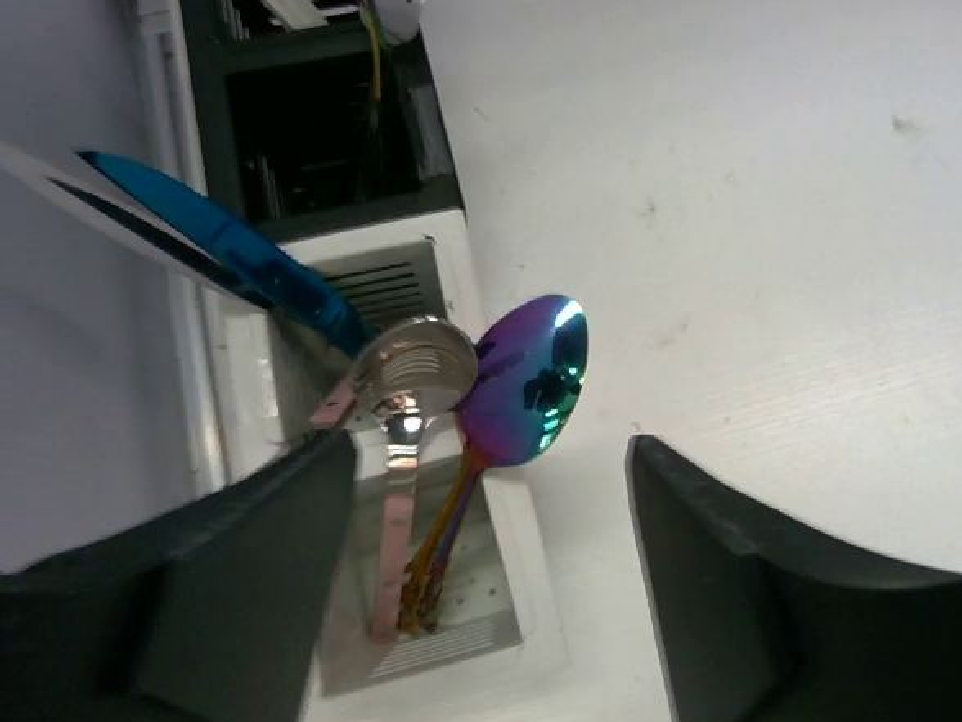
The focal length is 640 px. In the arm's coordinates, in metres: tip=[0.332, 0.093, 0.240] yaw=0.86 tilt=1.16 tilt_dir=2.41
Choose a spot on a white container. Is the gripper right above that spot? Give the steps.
White container: pixel (491, 511)
Going straight down, the gripper lands at: (488, 487)
Error right in the picture ≈ 0.001 m
Error up in the picture ≈ -0.009 m
Picture right, in the arm's axes = (cos(yaw), sin(yaw)) = (cos(0.86), sin(0.86)) = (0.652, 0.758)
Picture up, in the arm's axes = (-sin(yaw), cos(yaw)) = (-0.758, 0.652)
Move = error right × picture right + error up × picture up = 0.001 × (0.652, 0.758) + (-0.009) × (-0.758, 0.652) = (0.007, -0.005) m
New position = tip + move = (0.332, 0.093) + (0.007, -0.005) = (0.339, 0.088) m
Length of the move = √(0.007² + (-0.005)²) = 0.009 m
Lined up (within 0.02 m)? 0.009 < 0.02, so yes
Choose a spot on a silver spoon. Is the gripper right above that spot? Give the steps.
Silver spoon: pixel (418, 369)
Going straight down, the gripper lands at: (488, 487)
Error right in the picture ≈ -0.026 m
Error up in the picture ≈ 0.037 m
Picture right, in the arm's axes = (cos(yaw), sin(yaw)) = (cos(0.86), sin(0.86)) = (0.652, 0.758)
Picture up, in the arm's axes = (-sin(yaw), cos(yaw)) = (-0.758, 0.652)
Move = error right × picture right + error up × picture up = -0.026 × (0.652, 0.758) + 0.037 × (-0.758, 0.652) = (-0.045, 0.004) m
New position = tip + move = (0.332, 0.093) + (-0.045, 0.004) = (0.287, 0.097) m
Length of the move = √((-0.045)² + 0.004²) = 0.045 m
Lined up (within 0.02 m)? 0.045 ≥ 0.02, so no
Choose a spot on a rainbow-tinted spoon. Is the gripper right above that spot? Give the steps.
Rainbow-tinted spoon: pixel (527, 380)
Going straight down, the gripper lands at: (488, 487)
Error right in the picture ≈ 0.012 m
Error up in the picture ≈ 0.033 m
Picture right, in the arm's axes = (cos(yaw), sin(yaw)) = (cos(0.86), sin(0.86)) = (0.652, 0.758)
Picture up, in the arm's axes = (-sin(yaw), cos(yaw)) = (-0.758, 0.652)
Move = error right × picture right + error up × picture up = 0.012 × (0.652, 0.758) + 0.033 × (-0.758, 0.652) = (-0.017, 0.031) m
New position = tip + move = (0.332, 0.093) + (-0.017, 0.031) = (0.315, 0.124) m
Length of the move = √((-0.017)² + 0.031²) = 0.035 m
Lined up (within 0.02 m)? 0.035 ≥ 0.02, so no
